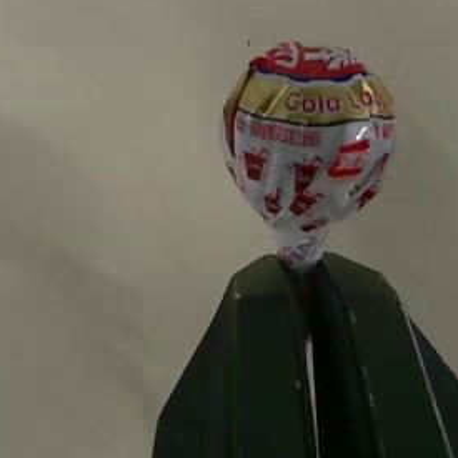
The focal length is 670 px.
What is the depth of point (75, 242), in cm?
12.3
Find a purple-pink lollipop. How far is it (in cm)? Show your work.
Location: (303, 152)
Edges: (237, 82), (368, 200)
Apparent size = sqrt((368 - 237)**2 + (200 - 82)**2) = 176 px
Real size ~ 2.4 cm
Depth = focal length * real size / apparent size = 670 * 2.4 / 176 = 9.1 cm
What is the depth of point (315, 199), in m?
0.087
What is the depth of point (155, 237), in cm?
12.7
